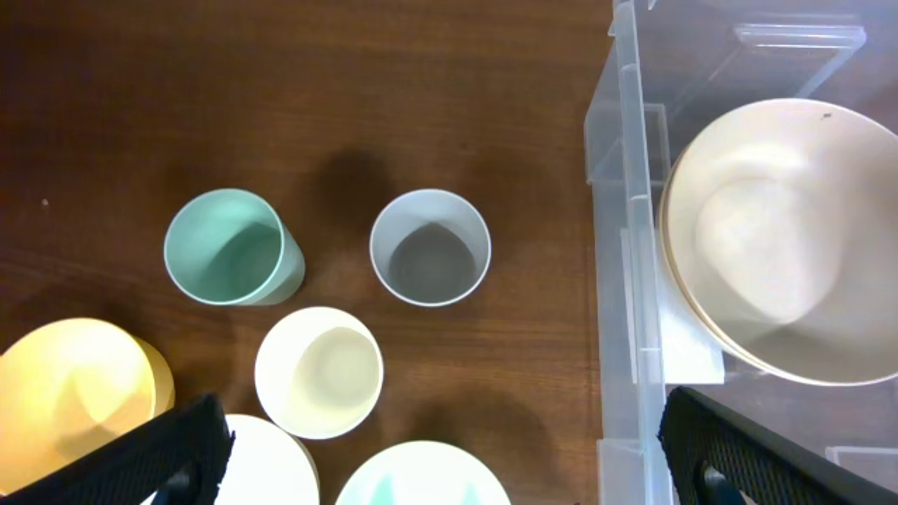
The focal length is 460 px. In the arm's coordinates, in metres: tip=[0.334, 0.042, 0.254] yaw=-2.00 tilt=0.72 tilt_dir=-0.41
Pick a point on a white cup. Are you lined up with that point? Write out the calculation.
White cup: pixel (431, 246)
Where the gripper would land if lowered vertically: (450, 387)
Error right in the picture: about -0.018 m
Error up in the picture: about 0.112 m
Picture right, in the arm's axes = (cos(yaw), sin(yaw)) = (cos(-2.00), sin(-2.00)) = (-0.416, -0.909)
Picture up, in the arm's axes = (-sin(yaw), cos(yaw)) = (0.909, -0.416)
Move = error right * picture right + error up * picture up = -0.018 * (-0.416, -0.909) + 0.112 * (0.909, -0.416) = (0.109, -0.030) m
New position = tip + move = (0.334, 0.042) + (0.109, -0.030) = (0.443, 0.012) m
Length of the move = sqrt(0.109^2 + (-0.030)^2) = 0.113 m
Lined up (within 0.02 m)? 0.113 >= 0.02, so no
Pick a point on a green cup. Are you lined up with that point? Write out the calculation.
Green cup: pixel (235, 261)
Where the gripper would land if lowered vertically: (450, 387)
Error right in the picture: about -0.174 m
Error up in the picture: about 0.094 m
Picture right, in the arm's axes = (cos(yaw), sin(yaw)) = (cos(-2.00), sin(-2.00)) = (-0.416, -0.909)
Picture up, in the arm's axes = (-sin(yaw), cos(yaw)) = (0.909, -0.416)
Move = error right * picture right + error up * picture up = -0.174 * (-0.416, -0.909) + 0.094 * (0.909, -0.416) = (0.158, 0.119) m
New position = tip + move = (0.334, 0.042) + (0.158, 0.119) = (0.492, 0.161) m
Length of the move = sqrt(0.158^2 + 0.119^2) = 0.198 m
Lined up (within 0.02 m)? 0.198 >= 0.02, so no
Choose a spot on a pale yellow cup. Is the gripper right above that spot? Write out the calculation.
Pale yellow cup: pixel (86, 376)
Where the gripper would land if lowered vertically: (450, 387)
Error right in the picture: about -0.281 m
Error up in the picture: about 0.003 m
Picture right, in the arm's axes = (cos(yaw), sin(yaw)) = (cos(-2.00), sin(-2.00)) = (-0.416, -0.909)
Picture up, in the arm's axes = (-sin(yaw), cos(yaw)) = (0.909, -0.416)
Move = error right * picture right + error up * picture up = -0.281 * (-0.416, -0.909) + 0.003 * (0.909, -0.416) = (0.120, 0.254) m
New position = tip + move = (0.334, 0.042) + (0.120, 0.254) = (0.454, 0.296) m
Length of the move = sqrt(0.120^2 + 0.254^2) = 0.281 m
Lined up (within 0.02 m)? 0.281 >= 0.02, so no
